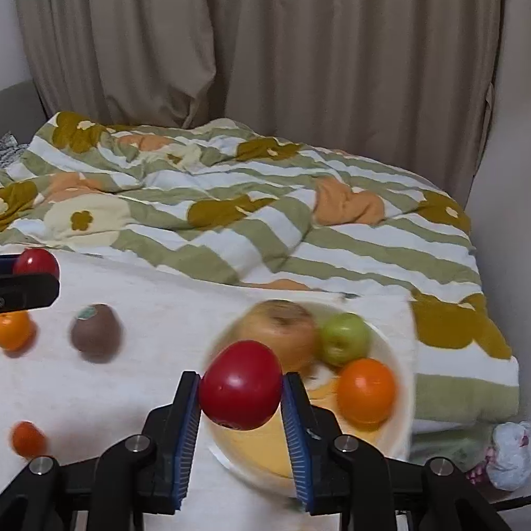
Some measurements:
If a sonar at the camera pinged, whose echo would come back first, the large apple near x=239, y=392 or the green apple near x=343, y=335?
the large apple

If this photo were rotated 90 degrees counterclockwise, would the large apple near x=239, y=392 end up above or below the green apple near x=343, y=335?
below

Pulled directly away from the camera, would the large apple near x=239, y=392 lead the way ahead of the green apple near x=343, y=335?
no

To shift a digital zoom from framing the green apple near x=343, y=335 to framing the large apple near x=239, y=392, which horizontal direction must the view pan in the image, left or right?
left

